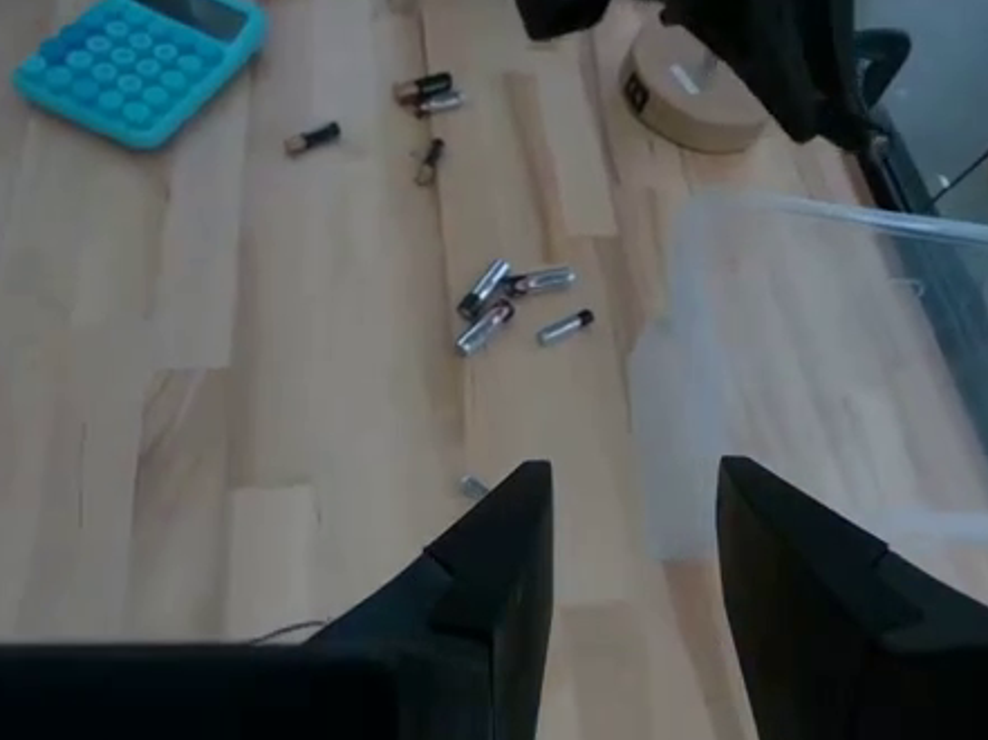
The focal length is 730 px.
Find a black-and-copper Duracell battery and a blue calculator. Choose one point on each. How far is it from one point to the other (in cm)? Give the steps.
Black-and-copper Duracell battery: pixel (500, 312), depth ≈ 49.4 cm
Blue calculator: pixel (142, 61), depth ≈ 50.7 cm
Difference across the image ≈ 30.8 cm
Depth difference = 50.7 − 49.4 = 1.3 cm
Total distance = √(difference across the image² + depth difference²) = √(30.8² + 1.3²) = 30.8 cm
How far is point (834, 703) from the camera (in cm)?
6.6
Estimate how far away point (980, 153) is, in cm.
218.0
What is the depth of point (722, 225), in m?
0.401
